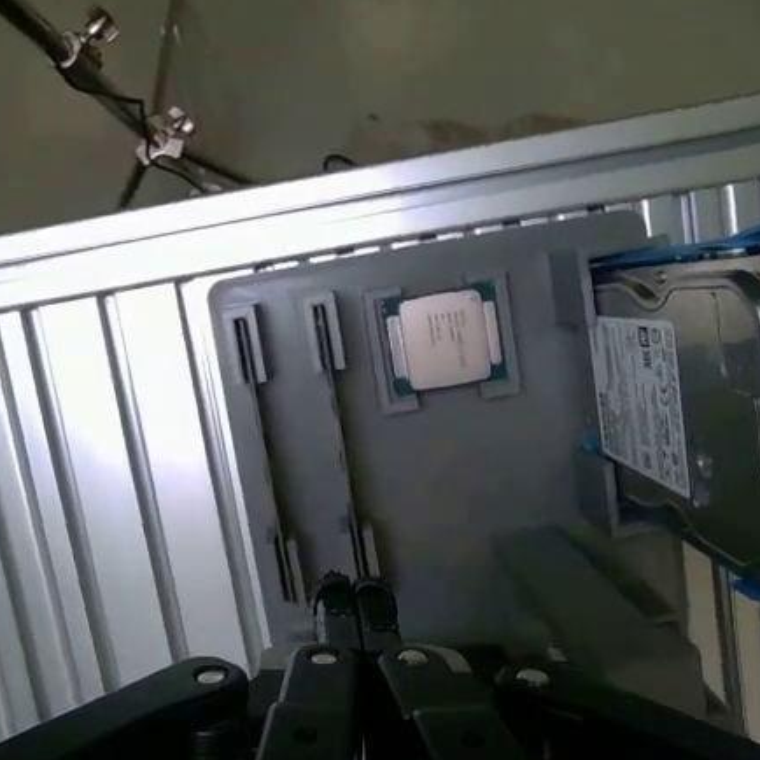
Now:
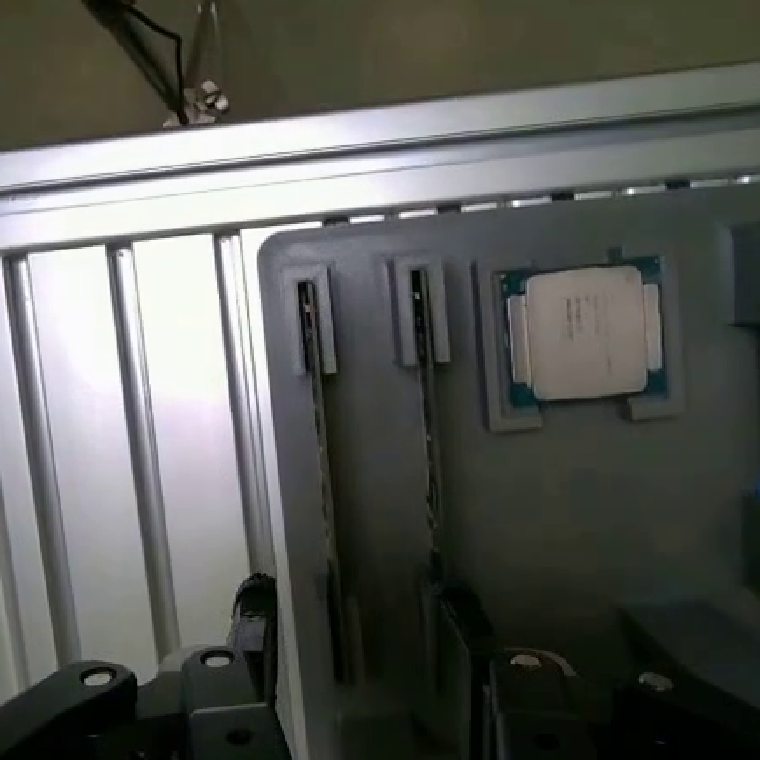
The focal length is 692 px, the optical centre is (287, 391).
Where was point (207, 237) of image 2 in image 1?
[170, 285]
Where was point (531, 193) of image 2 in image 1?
[405, 237]
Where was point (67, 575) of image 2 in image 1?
[86, 542]
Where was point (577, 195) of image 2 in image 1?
[438, 236]
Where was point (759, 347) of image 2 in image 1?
[575, 340]
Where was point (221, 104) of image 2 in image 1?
[187, 127]
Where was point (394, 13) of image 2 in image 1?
[347, 15]
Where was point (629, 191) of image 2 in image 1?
[476, 231]
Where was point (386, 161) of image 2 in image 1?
[295, 221]
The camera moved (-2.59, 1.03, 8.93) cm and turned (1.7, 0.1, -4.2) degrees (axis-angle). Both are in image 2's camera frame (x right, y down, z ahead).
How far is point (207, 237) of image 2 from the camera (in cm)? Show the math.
Match in image 1: (170, 285)
Lens distortion: small
Without the rotation = (170, 285) rotated by (-1.7, -0.1, 4.2) degrees = (177, 298)
Shift in y = 298 - 237 = 61 px
Pixels from centre = 298 - 391 = -93 px
Depth = (focal length · move down - pixels from centre · move ahead) / shift = (692 · 1.03 - (-93) · 8.93) / 61 = (712.76 - (-830.49)) / 61 = 1543.25 / 61 = 25.3 cm
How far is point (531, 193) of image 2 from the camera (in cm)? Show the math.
Match in image 1: (405, 237)
Lens distortion: small
Without the rotation = (405, 237) rotated by (-1.7, -0.1, 4.2) degrees = (413, 267)
Shift in x = 413 - 531 = -118 px
Pixels from centre = 413 - 287 = 126 px
Depth = (focal length · move right - pixels from centre · move ahead) / shift = (692 · (-2.59) - 126 · 8.93) / (-118) = (-1792.28 - 1125.18) / (-118) = -2917.46 / (-118) = 24.7 cm
